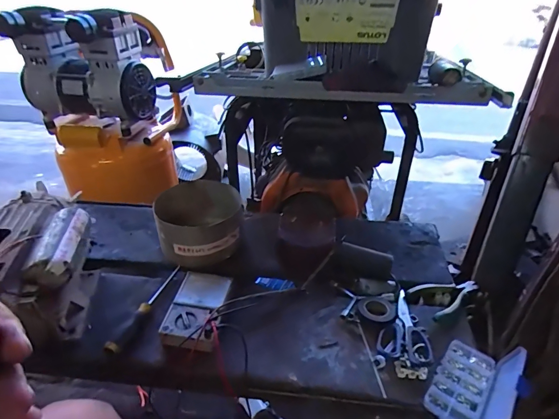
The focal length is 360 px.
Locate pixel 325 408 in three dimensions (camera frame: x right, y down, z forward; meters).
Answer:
(0.111, 0.479, 0.860)

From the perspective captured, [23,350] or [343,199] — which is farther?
[343,199]

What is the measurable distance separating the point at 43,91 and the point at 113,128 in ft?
0.643

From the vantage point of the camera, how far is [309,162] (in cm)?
97.4

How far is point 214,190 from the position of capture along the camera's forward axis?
771 mm

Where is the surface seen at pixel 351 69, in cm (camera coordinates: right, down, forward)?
(16.9, -33.0, 84.3)

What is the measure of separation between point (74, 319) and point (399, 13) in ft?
2.888

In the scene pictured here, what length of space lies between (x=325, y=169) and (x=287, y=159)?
0.111m

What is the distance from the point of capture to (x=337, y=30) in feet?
2.718

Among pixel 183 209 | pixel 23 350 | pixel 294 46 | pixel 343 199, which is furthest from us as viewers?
pixel 343 199

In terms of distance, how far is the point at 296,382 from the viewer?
0.537 metres

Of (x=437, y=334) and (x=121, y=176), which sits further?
(x=121, y=176)

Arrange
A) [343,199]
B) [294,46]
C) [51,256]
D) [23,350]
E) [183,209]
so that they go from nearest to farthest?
[23,350]
[51,256]
[183,209]
[294,46]
[343,199]

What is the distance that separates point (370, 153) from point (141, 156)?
66.5 centimetres

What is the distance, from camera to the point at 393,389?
536mm

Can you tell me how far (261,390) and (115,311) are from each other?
0.952 ft

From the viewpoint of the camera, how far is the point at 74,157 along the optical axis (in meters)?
1.007

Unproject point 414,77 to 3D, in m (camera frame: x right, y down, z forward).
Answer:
(0.331, -0.324, 0.878)

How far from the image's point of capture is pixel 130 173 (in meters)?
1.094

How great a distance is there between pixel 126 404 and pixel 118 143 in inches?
26.65

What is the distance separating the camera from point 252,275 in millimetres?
711

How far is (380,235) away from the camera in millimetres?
804

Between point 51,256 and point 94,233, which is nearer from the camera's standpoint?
point 51,256
